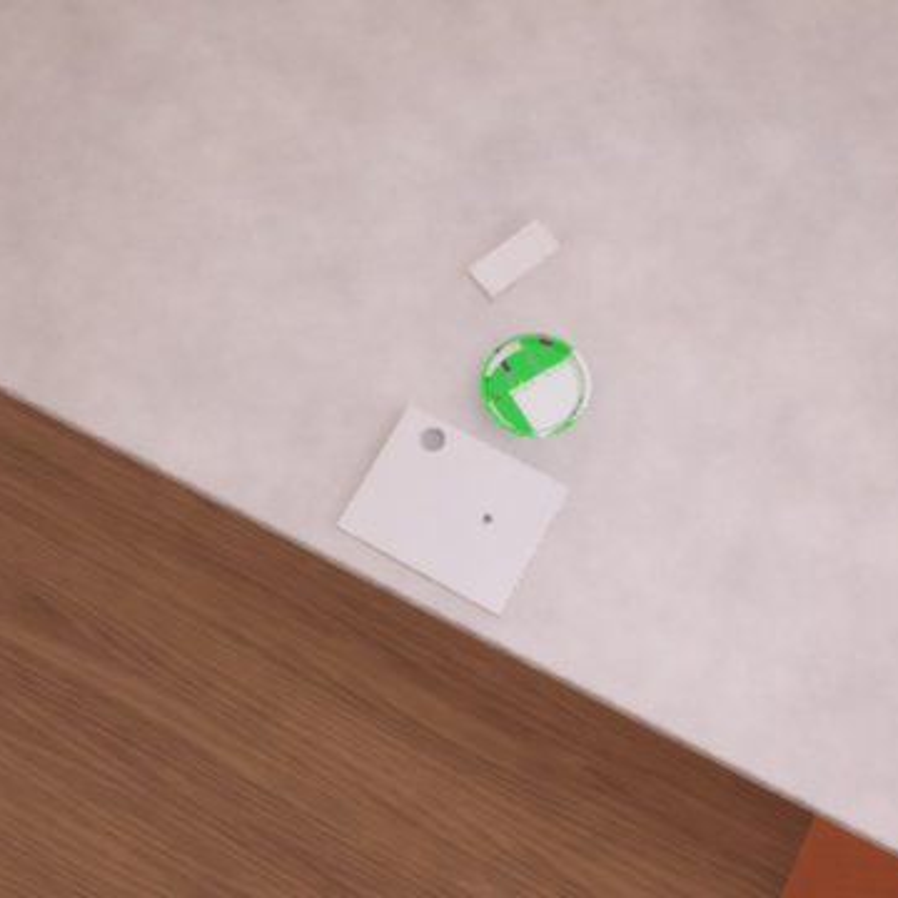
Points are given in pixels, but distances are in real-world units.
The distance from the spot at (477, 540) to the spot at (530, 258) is 21.8 cm.
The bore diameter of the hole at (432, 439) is 1.9 cm.
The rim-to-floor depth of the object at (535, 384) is 1.0 cm.
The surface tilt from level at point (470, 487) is 0 degrees.
